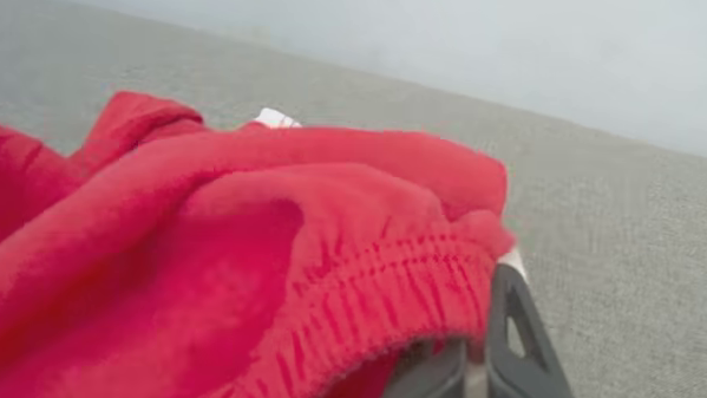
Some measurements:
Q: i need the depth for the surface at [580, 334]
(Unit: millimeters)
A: ~193 millimeters
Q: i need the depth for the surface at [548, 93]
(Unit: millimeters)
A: ~476 millimeters
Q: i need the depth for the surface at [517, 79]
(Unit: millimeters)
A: ~481 millimeters
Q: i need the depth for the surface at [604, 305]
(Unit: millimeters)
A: ~204 millimeters
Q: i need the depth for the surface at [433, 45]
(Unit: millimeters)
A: ~498 millimeters
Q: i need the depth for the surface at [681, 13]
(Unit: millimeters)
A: ~400 millimeters
